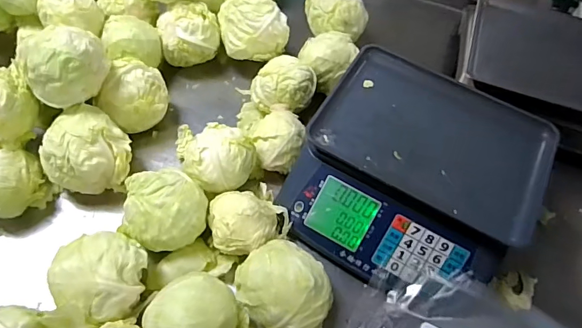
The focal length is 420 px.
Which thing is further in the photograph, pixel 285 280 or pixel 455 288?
pixel 455 288

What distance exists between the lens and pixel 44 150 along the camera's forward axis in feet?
1.970

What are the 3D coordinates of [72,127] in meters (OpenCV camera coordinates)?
(-0.319, -0.052, 0.605)

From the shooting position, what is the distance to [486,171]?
627 millimetres

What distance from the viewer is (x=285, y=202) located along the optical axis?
0.651 metres

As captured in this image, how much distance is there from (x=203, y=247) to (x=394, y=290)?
0.284 meters

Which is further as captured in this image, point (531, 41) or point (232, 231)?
point (531, 41)

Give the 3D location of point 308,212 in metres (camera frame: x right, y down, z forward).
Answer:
(0.027, 0.075, 0.646)

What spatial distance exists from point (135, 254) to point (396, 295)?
1.194 feet

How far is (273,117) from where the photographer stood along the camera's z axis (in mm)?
702

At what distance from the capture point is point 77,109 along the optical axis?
62.6 centimetres

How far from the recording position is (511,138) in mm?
659

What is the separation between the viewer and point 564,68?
789 millimetres

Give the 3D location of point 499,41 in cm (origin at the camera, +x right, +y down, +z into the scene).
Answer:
(39.0, -22.9, 81.2)

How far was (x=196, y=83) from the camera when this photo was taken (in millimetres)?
832

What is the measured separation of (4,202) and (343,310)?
0.514m

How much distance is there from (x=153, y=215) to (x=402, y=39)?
2.513 feet

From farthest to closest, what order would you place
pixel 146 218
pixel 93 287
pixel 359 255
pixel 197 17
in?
pixel 197 17, pixel 359 255, pixel 146 218, pixel 93 287

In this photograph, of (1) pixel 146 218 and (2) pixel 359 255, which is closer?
(1) pixel 146 218

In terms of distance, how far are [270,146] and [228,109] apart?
6.69 inches

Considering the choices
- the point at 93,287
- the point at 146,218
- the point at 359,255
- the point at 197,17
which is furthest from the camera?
the point at 197,17

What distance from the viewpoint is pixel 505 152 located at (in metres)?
0.645

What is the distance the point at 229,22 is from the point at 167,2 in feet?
0.392
